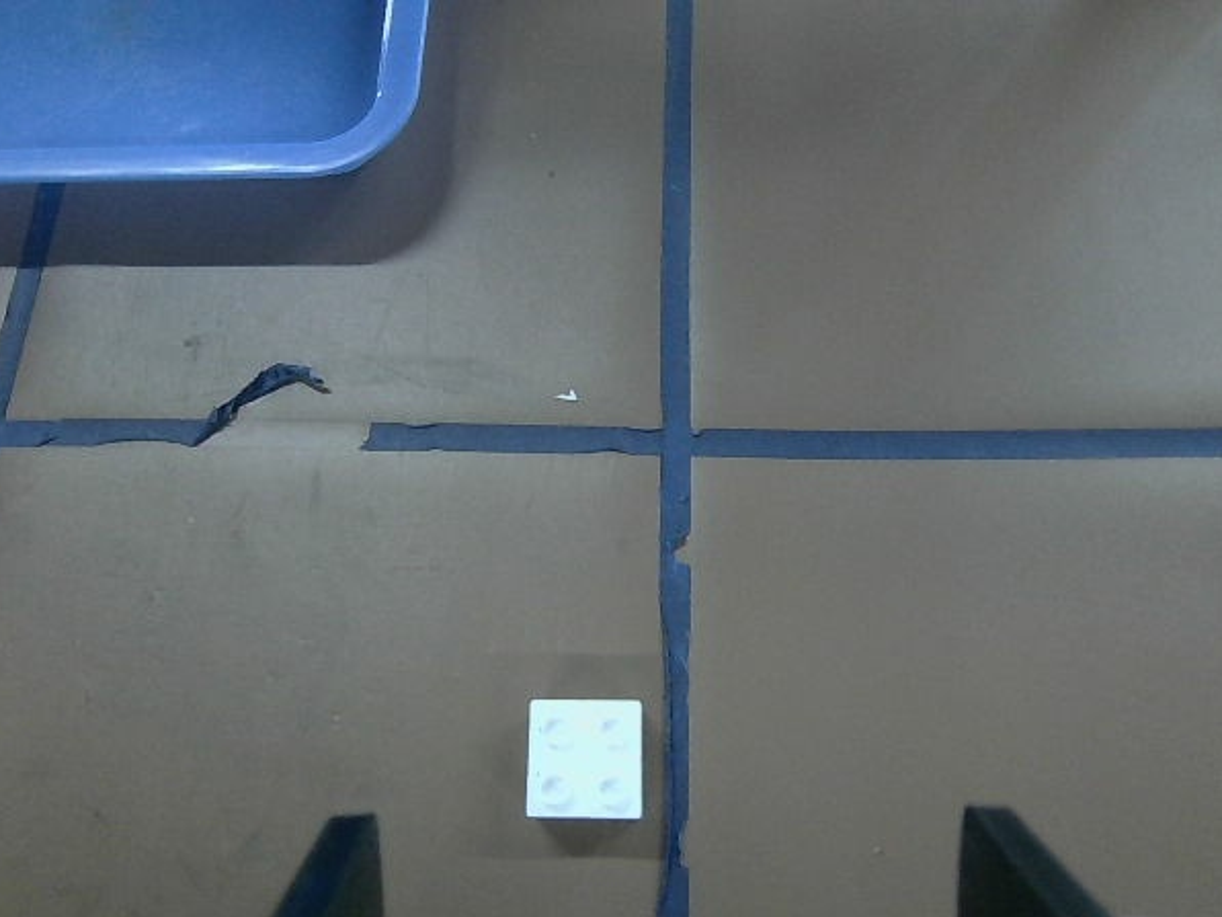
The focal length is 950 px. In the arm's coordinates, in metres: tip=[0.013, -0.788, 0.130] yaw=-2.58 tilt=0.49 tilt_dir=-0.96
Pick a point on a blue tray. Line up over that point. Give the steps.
Blue tray: at (54, 91)
Where the gripper would land: (652, 852)
Gap right in the image ≈ -0.227 m
Gap up in the image ≈ 0.287 m
Image right, in the arm's axes = (cos(yaw), sin(yaw)) = (cos(-2.58), sin(-2.58)) = (-0.846, -0.533)
Image up, in the arm's axes = (-sin(yaw), cos(yaw)) = (0.533, -0.846)
Move = gap right · image right + gap up · image up = -0.227 · (-0.846, -0.533) + 0.287 · (0.533, -0.846) = (0.345, -0.122) m
Target = tip + move = (0.013, -0.788) + (0.345, -0.122) = (0.358, -0.910) m
Length of the move = √(0.345² + (-0.122)²) = 0.366 m
Lined up before moving (within 0.02 m)? 0.366 ≥ 0.02, so no
